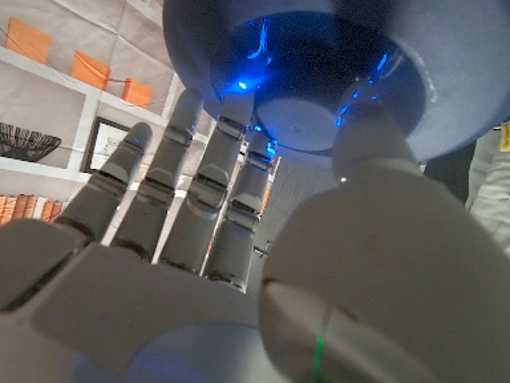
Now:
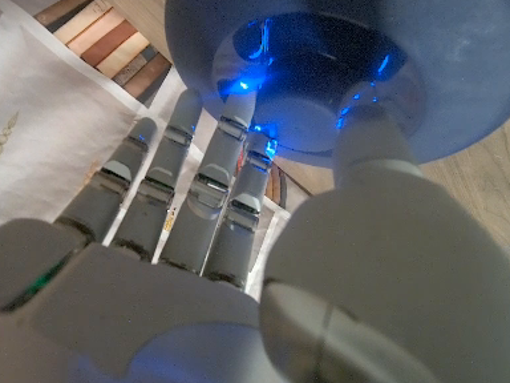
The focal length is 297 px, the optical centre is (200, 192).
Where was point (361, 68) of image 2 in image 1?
moved
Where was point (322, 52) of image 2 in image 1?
moved
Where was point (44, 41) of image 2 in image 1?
out of view
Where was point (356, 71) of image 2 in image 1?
moved
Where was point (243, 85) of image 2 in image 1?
moved
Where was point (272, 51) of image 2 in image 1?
moved
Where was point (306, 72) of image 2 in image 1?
moved
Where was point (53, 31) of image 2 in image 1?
out of view
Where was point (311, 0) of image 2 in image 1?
moved
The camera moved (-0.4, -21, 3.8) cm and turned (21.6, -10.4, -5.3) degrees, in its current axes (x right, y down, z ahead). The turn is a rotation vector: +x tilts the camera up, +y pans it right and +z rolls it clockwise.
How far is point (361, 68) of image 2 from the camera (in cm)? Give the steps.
Same point in image 1: it moved, so can't triangulate
Depth ~ 11.5 cm
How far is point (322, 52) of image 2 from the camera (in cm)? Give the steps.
Same point in image 1: it moved, so can't triangulate
Depth ~ 11.7 cm
